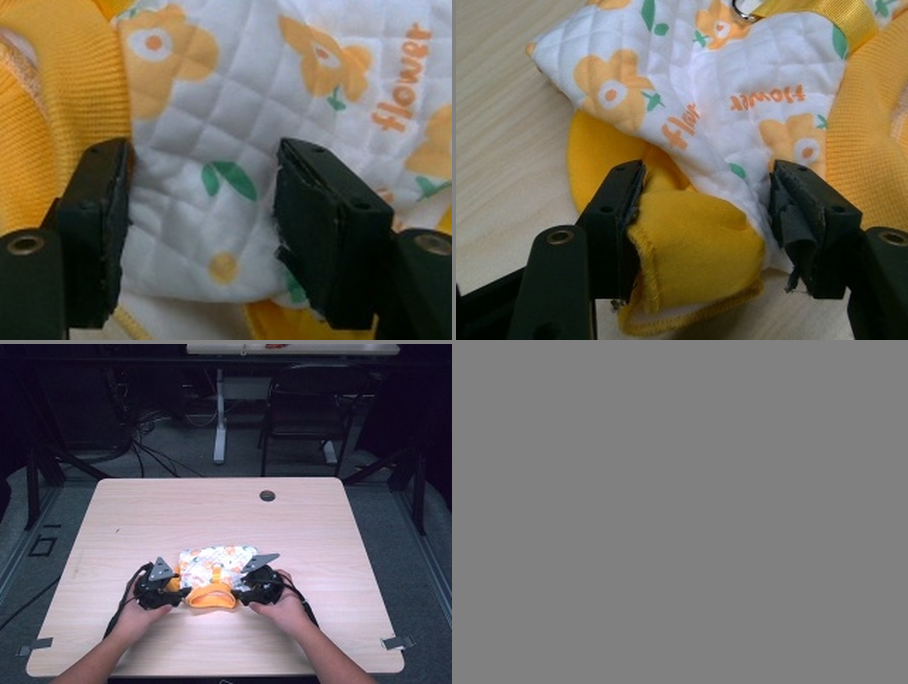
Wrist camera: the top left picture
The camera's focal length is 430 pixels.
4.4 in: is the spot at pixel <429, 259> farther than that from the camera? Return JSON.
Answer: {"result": false}
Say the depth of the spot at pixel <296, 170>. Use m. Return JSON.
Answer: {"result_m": 0.086}
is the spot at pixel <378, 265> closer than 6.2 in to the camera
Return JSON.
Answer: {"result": true}
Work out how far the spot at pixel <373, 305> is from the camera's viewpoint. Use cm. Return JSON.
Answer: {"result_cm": 7.5}
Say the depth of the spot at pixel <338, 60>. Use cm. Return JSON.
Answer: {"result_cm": 10.3}
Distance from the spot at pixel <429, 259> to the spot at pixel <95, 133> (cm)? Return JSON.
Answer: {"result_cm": 6.5}
